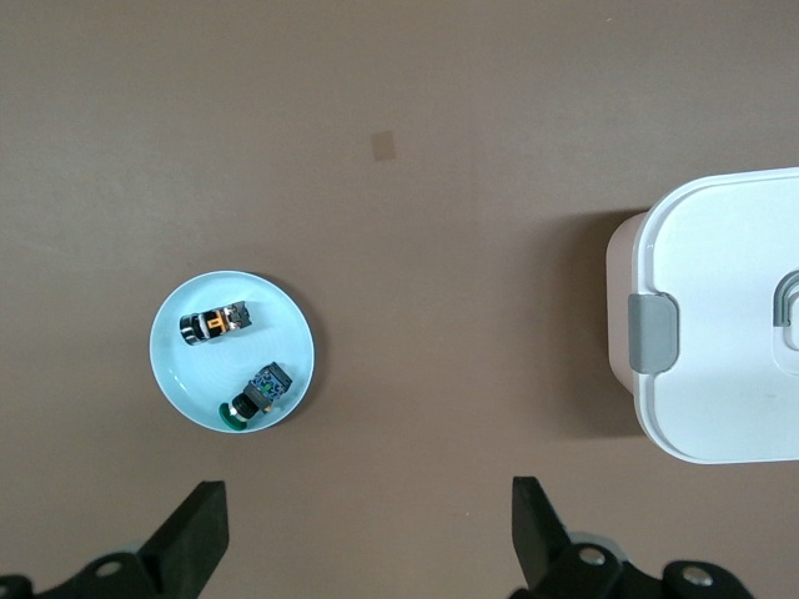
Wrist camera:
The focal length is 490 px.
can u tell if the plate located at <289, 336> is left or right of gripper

left

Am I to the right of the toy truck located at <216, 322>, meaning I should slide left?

yes

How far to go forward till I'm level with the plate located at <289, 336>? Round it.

38 cm

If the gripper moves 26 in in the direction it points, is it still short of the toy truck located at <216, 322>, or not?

no

